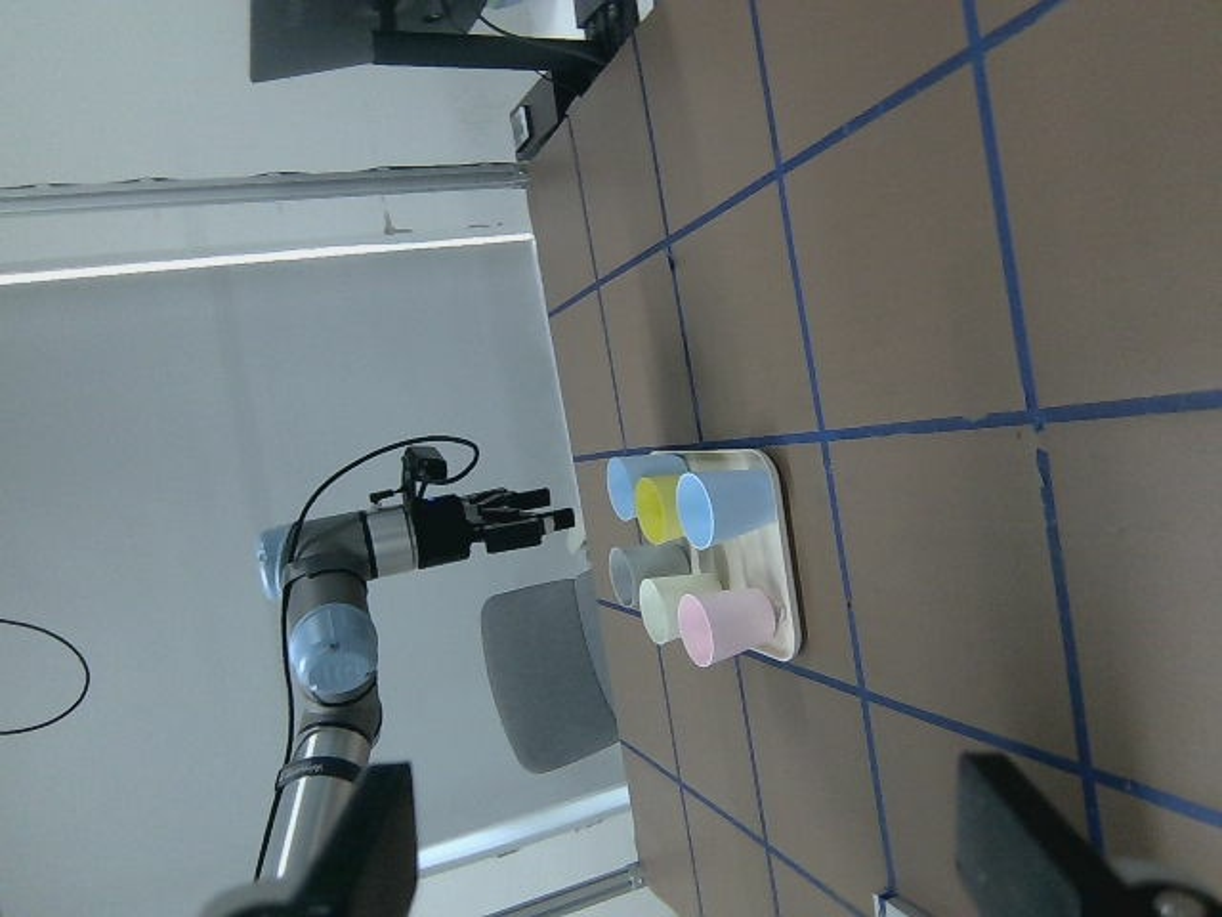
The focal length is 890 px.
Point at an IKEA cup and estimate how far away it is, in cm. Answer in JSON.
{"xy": [722, 505], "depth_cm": 85.0}
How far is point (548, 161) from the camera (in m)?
1.331
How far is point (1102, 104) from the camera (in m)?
0.496
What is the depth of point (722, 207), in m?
0.897
